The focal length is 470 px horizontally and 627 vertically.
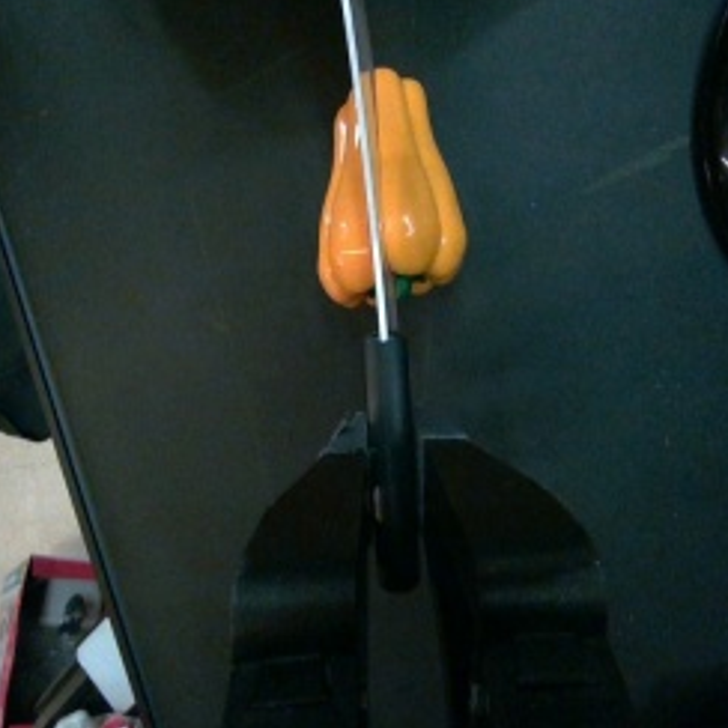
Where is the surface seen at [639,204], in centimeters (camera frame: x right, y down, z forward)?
(10.3, -4.5, 17.4)

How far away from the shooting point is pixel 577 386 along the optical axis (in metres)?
0.188

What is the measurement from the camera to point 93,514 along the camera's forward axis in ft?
0.874

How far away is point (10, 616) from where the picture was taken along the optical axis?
2.803 feet

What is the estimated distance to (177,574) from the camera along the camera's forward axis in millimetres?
256

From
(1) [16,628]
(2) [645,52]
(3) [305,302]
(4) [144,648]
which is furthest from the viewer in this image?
(1) [16,628]

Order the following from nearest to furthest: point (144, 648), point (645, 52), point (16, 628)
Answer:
point (645, 52)
point (144, 648)
point (16, 628)

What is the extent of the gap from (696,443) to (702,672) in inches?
2.81

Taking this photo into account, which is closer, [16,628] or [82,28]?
[82,28]

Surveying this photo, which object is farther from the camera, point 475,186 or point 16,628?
point 16,628

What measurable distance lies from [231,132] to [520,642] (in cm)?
20.0

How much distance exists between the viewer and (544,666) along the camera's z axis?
70 millimetres

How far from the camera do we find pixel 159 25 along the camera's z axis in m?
0.217

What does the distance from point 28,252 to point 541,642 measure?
0.949 feet

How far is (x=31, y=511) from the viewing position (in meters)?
1.191

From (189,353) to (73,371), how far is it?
0.076 m

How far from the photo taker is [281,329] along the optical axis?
0.721ft

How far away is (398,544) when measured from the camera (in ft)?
0.362

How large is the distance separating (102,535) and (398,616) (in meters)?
0.173

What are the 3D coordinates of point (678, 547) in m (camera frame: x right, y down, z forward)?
(0.126, 0.055, 0.185)

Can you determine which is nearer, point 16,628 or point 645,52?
point 645,52

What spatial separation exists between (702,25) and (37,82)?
29.5 cm

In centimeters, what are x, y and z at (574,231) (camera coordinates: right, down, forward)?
(8.2, -3.9, 18.1)
